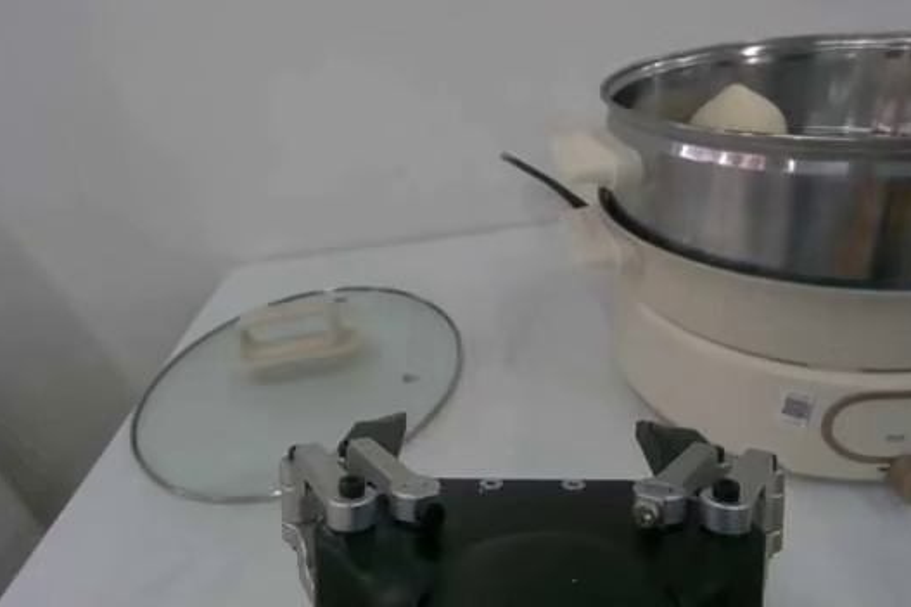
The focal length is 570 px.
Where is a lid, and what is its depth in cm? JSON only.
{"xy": [334, 358], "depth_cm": 50.5}
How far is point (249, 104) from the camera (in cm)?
61.9
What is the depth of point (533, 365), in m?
0.482
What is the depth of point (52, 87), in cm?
59.2
